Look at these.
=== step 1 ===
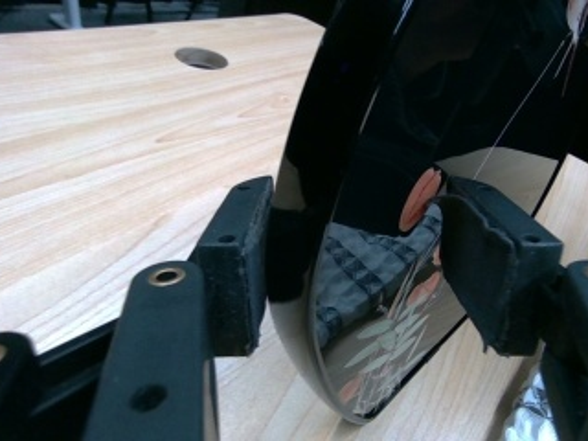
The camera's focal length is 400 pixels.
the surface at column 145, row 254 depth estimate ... 207 millimetres.
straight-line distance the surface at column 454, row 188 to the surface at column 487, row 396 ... 139 millimetres.
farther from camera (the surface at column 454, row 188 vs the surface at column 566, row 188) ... The surface at column 566, row 188.
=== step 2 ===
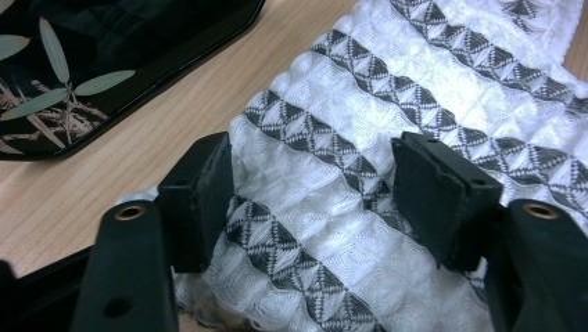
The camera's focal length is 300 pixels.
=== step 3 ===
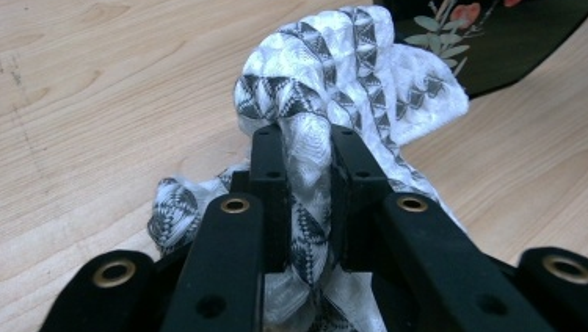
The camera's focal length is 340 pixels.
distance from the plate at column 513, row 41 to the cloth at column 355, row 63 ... 139 millimetres.
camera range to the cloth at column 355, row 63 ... 138 millimetres.
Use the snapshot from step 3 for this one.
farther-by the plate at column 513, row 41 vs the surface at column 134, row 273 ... 156 millimetres.
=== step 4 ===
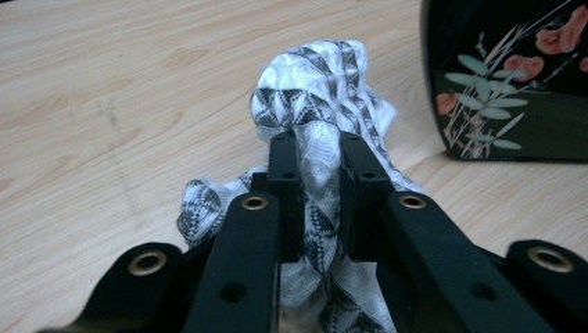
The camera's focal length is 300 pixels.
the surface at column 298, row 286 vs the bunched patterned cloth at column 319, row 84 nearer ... The surface at column 298, row 286.
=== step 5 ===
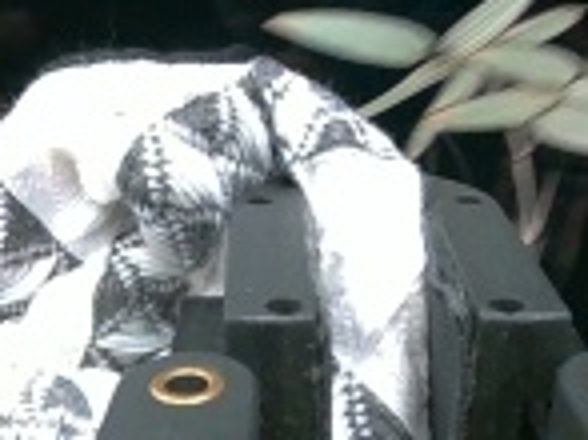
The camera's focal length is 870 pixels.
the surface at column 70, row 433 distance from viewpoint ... 97 millimetres.
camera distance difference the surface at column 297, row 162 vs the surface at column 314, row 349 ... 28 millimetres.
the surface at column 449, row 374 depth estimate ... 88 millimetres.
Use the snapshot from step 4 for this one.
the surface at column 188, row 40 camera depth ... 280 millimetres.
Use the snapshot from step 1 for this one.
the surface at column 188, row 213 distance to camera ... 234 millimetres.
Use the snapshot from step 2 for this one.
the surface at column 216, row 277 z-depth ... 85 millimetres.
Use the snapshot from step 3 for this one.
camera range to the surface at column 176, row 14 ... 268 millimetres.
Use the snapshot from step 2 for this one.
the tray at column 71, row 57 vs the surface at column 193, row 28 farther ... The surface at column 193, row 28.
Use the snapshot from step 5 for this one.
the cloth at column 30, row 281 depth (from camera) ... 114 millimetres.
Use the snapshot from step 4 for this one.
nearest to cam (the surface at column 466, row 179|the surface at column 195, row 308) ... The surface at column 195, row 308.
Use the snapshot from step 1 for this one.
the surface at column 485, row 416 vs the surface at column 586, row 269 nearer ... The surface at column 586, row 269.
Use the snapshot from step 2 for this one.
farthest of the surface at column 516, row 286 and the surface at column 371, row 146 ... The surface at column 371, row 146.
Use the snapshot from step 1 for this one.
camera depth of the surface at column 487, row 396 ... 183 millimetres.
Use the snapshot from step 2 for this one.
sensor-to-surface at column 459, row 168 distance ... 75 millimetres.
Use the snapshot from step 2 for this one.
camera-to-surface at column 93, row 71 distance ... 103 millimetres.
